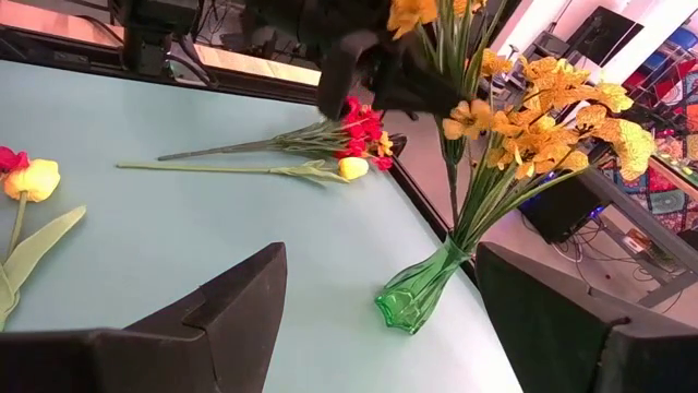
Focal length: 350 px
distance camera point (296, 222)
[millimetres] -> About 443 mm.
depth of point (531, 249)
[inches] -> About 100.8 in.
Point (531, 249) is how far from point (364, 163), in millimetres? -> About 2407 mm.
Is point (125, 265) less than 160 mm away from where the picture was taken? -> No.
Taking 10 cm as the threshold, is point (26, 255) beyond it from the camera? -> Yes.
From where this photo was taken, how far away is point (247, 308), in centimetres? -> About 7.3 cm.
